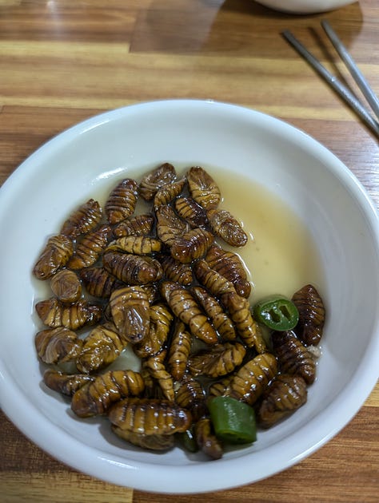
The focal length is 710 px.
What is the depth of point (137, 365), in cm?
26.6
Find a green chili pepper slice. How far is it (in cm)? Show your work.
Position in the image: (233, 420)
Edges: (211, 399), (253, 441)
Size in pixels = sqrt((253 - 211)^2 + (441 - 399)^2) = 59 px
Physical size: about 1.9 cm
Distance = focal length * physical size / size in pixels = 710 * 1.9 / 59 = 22.9 cm
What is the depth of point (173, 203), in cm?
30.6
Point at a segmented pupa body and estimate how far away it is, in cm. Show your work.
Position in the image: (149, 416)
Edges: (109, 413), (191, 420)
Size in pixels = sqrt((191 - 109)^2 + (420 - 413)^2) = 82 px
Physical size: about 2.7 cm
Distance = focal length * physical size / size in pixels = 710 * 2.7 / 82 = 23.4 cm
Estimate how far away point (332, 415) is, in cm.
22.7
